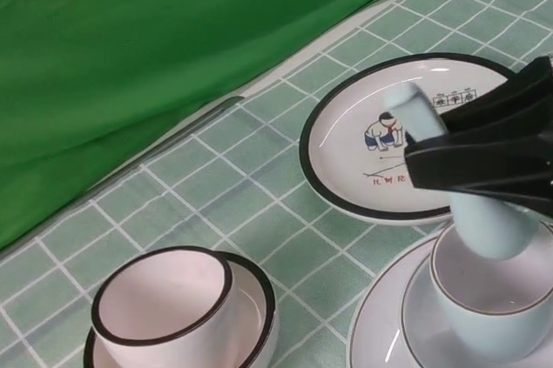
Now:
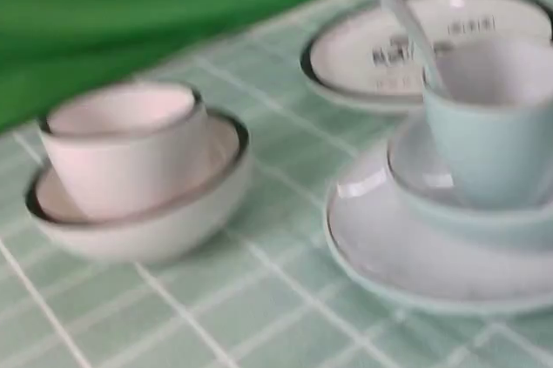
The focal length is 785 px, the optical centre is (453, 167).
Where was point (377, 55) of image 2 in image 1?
[369, 139]
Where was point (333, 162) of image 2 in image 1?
[342, 276]
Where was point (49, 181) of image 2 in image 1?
[102, 352]
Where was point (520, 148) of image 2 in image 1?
[519, 336]
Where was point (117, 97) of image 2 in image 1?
[152, 264]
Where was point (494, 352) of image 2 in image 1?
out of view
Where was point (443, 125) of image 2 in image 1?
[453, 319]
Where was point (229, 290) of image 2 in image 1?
out of view
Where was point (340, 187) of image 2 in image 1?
[358, 331]
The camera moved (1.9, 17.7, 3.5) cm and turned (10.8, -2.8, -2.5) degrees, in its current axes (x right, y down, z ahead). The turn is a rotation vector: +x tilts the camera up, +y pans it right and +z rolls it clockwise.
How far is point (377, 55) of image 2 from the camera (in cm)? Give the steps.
Match in image 1: (369, 139)
Lens distortion: small
Corrected for the turn = (369, 139) rotated by (-10.8, 2.8, 2.5) degrees = (405, 285)
Disparity in y = 285 − 55 = 230 px
Pixels from centre = 285 − 167 = 118 px
Depth = (focal length × move down − pixels from centre × move ahead) / disparity = (785 × 17.7 − 118 × 3.5) / 230 = (13894.5 − 413) / 230 = 13481.5 / 230 = 58.6 cm
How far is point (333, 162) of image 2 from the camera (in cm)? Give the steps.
Match in image 1: (342, 276)
Lens distortion: small
Corrected for the turn = (342, 276) rotated by (-10.8, 2.8, 2.5) degrees = (369, 427)
Disparity in y = 427 − 162 = 265 px
Pixels from centre = 427 − 167 = 260 px
Depth = (focal length × move down − pixels from centre × move ahead) / disparity = (785 × 17.7 − 260 × 3.5) / 265 = (13894.5 − 910) / 265 = 12984.5 / 265 = 49.0 cm
